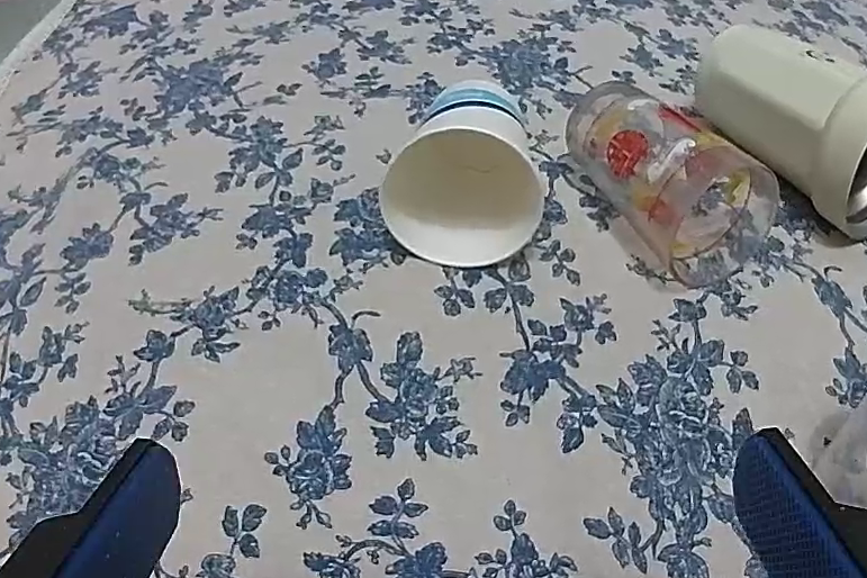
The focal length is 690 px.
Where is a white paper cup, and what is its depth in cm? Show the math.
Position in the image: (462, 195)
Edge pixels: (411, 139), (538, 227)
Size in the image = sqrt((538 - 411)**2 + (227 - 139)**2) = 155 px
Real size ~ 6.8 cm
Depth = focal length * real size / size in the image = 690 * 6.8 / 155 = 30.3 cm
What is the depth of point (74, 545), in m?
0.078
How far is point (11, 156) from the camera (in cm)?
38.3
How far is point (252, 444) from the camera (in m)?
0.243
